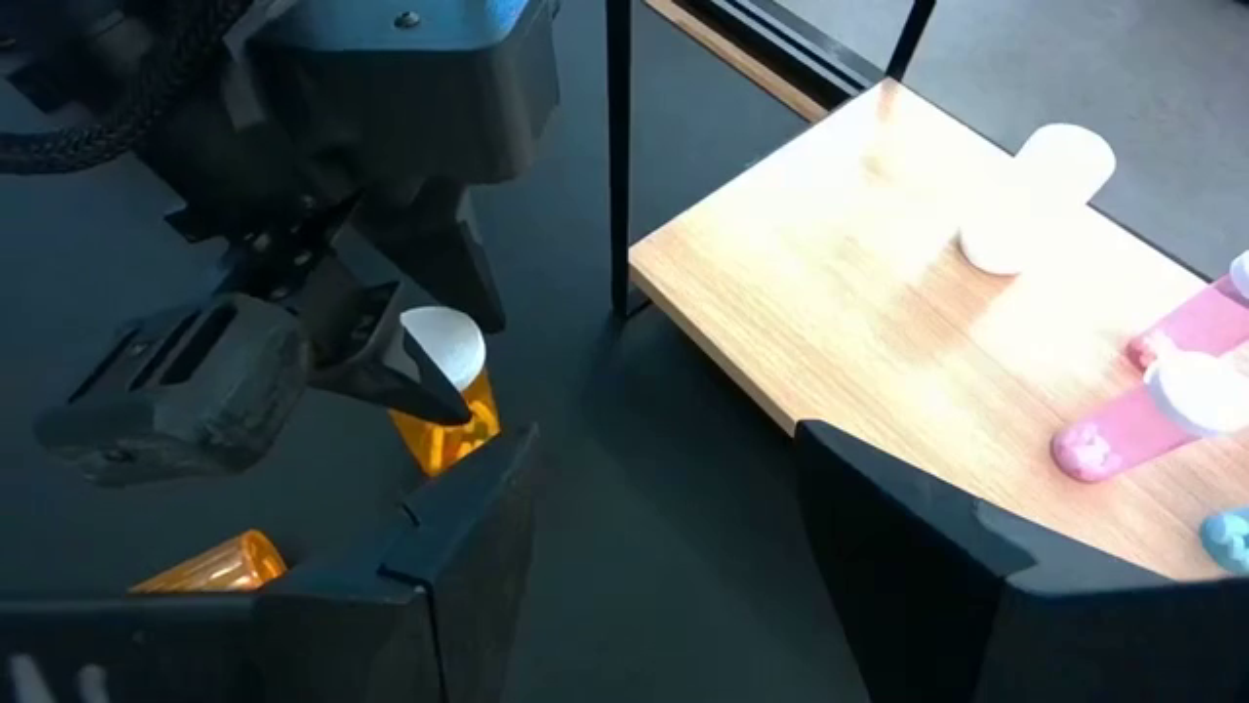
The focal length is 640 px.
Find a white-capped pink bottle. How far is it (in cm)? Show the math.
Location: (1203, 325)
Opposite edges: (1184, 300), (1224, 351)
Apparent size = sqrt((1224 - 1184)^2 + (351 - 300)^2) = 65 px
Real size ≈ 2.4 cm
Distance from the camera = focal length * real size / apparent size = 640 * 2.4 / 65 = 23.6 cm
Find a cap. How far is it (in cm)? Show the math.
Location: (443, 330)
Opposite edges: (423, 307), (480, 372)
Apparent size = sqrt((480 - 423)^2 + (372 - 307)^2) = 86 px
Real size ≈ 3.2 cm
Distance from the camera = focal length * real size / apparent size = 640 * 3.2 / 86 = 23.8 cm
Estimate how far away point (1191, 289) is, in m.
0.285
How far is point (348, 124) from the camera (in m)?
0.148
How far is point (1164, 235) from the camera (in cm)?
144.4
